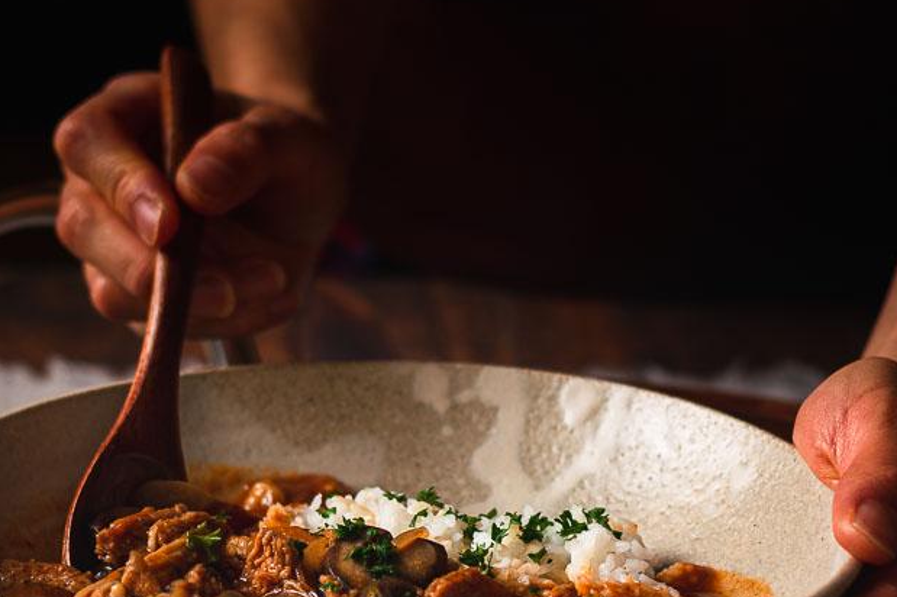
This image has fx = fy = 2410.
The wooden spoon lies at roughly 634 mm from the camera.
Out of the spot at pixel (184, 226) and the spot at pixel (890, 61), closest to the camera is the spot at pixel (184, 226).
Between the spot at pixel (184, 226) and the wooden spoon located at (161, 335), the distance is 41 mm.
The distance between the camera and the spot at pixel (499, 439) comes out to 651 mm.
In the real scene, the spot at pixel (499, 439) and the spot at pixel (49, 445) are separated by 122 mm, point to point.
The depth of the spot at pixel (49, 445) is 613 mm.
